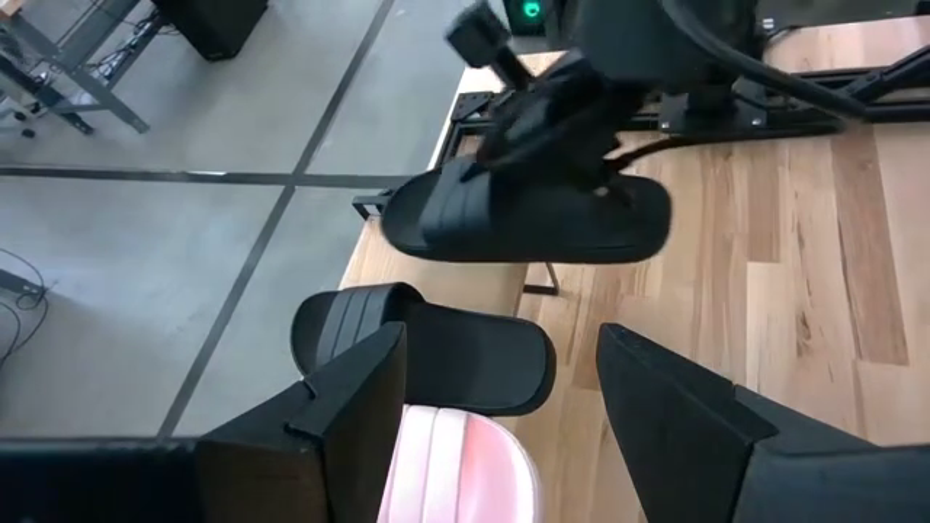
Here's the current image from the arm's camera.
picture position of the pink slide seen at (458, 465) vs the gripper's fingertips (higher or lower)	lower
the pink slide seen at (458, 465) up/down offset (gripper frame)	down 7.3 inches
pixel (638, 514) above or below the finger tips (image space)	below
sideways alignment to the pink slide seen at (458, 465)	left 0.7 inches
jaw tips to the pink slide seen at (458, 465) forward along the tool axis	6.4 inches
